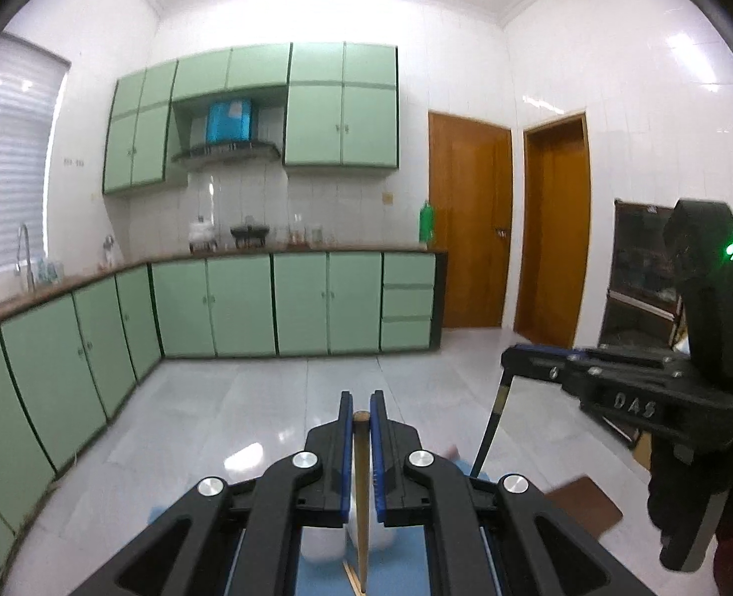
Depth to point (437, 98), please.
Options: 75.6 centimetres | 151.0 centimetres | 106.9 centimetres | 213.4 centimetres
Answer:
213.4 centimetres
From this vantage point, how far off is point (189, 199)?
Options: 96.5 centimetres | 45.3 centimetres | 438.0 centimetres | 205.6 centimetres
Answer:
205.6 centimetres
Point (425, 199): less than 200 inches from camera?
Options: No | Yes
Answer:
Yes
